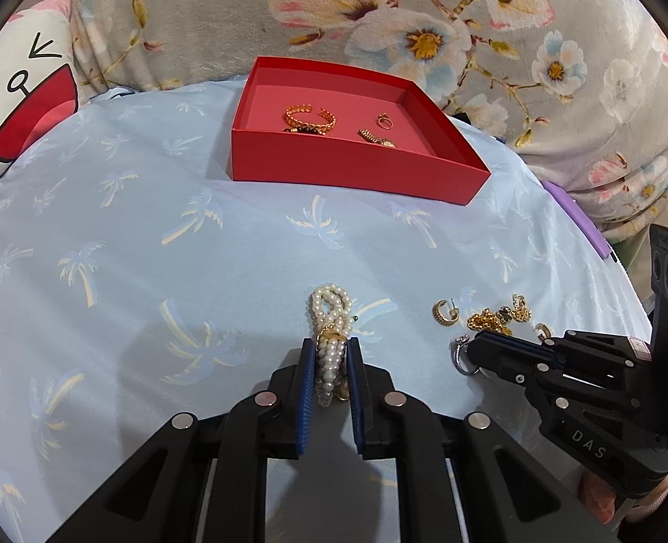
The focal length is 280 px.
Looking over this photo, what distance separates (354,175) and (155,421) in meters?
0.217

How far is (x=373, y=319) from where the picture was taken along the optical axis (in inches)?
5.96

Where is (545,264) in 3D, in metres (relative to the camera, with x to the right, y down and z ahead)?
(0.248, -0.009, 0.252)

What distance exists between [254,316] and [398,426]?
9.0 cm

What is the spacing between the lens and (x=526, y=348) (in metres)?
0.122

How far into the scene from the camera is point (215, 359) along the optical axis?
0.372 ft

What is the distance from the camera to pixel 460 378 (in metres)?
0.138

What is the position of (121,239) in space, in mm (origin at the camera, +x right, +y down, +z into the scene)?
(-138, -22, 140)

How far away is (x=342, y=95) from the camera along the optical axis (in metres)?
0.351

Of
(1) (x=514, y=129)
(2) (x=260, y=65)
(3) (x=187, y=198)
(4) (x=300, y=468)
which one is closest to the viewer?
(4) (x=300, y=468)

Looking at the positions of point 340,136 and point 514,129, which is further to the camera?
point 514,129

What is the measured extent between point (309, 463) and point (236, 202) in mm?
172

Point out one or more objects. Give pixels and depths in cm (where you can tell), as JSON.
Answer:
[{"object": "gold cuff", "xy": [310, 117], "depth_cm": 29.4}, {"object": "silver ring", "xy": [462, 356]}]

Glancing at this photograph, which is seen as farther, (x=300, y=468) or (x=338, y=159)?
(x=338, y=159)

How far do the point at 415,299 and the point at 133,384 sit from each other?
0.543 ft

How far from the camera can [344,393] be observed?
0.117 m

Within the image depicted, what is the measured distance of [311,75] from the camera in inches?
12.89

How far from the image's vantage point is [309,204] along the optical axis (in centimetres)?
20.5
